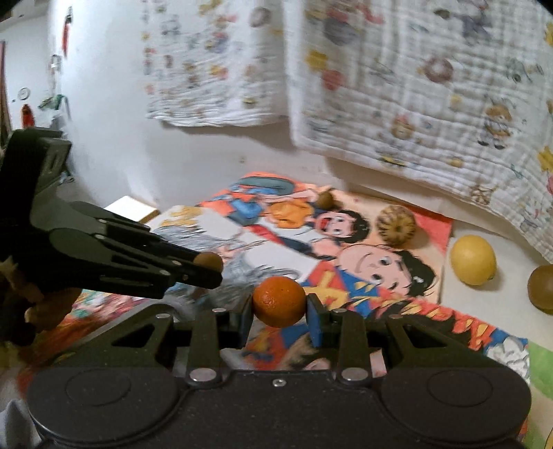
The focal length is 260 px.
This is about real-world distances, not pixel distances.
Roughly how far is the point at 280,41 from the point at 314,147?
0.182 metres

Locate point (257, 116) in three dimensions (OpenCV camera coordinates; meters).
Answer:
(-0.036, -0.197, 0.386)

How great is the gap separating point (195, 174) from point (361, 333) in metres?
0.662

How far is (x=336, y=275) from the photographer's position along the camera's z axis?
0.273 m

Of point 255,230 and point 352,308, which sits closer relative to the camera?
point 352,308

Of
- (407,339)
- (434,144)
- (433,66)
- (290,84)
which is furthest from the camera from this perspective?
(290,84)

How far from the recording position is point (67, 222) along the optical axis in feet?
0.445

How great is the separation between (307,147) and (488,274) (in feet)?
0.900

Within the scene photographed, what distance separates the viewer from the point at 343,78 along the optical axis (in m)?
0.263

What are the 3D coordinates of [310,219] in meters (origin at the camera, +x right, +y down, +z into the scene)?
(0.045, -0.027, 0.370)

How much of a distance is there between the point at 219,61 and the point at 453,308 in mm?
541

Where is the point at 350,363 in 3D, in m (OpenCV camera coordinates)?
(0.019, 0.033, 0.061)

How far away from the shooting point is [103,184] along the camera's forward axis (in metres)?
1.472

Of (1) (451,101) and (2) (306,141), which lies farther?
(2) (306,141)

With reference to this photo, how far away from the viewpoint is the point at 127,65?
0.618 meters

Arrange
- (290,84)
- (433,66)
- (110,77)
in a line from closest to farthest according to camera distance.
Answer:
(433,66)
(290,84)
(110,77)

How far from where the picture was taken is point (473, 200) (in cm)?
25.3

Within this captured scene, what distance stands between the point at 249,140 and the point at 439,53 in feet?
1.228

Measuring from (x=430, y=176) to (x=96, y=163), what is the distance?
1.873 meters

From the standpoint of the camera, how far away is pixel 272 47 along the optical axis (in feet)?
1.027

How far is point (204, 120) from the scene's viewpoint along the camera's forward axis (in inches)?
19.91

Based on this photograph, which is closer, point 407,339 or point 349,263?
point 407,339

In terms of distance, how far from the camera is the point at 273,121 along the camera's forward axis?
39.0 cm
